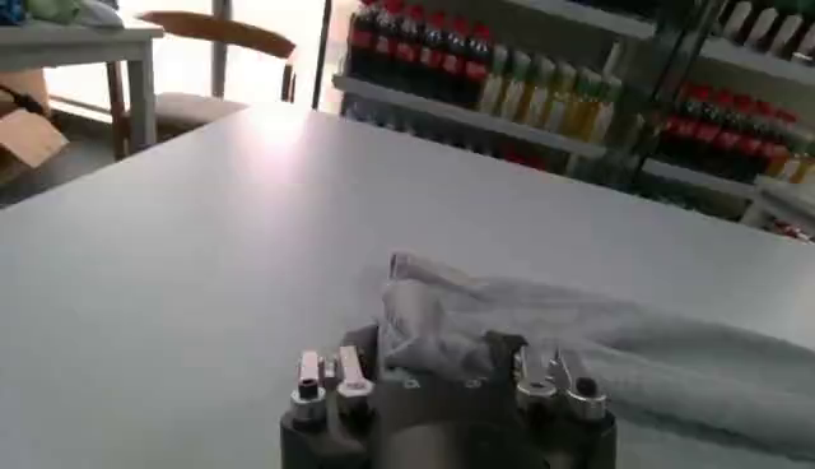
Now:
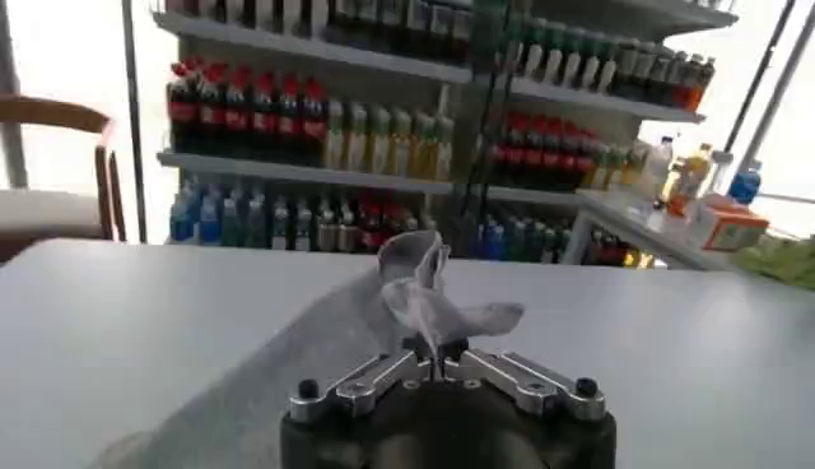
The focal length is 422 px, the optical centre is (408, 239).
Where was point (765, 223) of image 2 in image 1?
out of view
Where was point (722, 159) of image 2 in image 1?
out of view
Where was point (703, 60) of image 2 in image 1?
out of view
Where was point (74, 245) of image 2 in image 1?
[288, 108]
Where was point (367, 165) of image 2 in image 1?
[520, 114]
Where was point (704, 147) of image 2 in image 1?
out of view
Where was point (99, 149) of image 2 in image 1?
[288, 67]
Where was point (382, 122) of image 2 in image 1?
[544, 73]
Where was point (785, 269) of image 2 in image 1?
out of view
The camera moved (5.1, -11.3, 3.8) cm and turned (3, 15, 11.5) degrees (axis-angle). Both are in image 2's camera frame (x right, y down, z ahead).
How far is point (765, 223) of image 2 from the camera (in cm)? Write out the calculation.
In image 1: out of view, so can't triangulate
Estimated depth ≈ 98.4 cm
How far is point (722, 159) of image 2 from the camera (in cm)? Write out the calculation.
In image 1: out of view, so can't triangulate
Estimated depth ≈ 129.5 cm
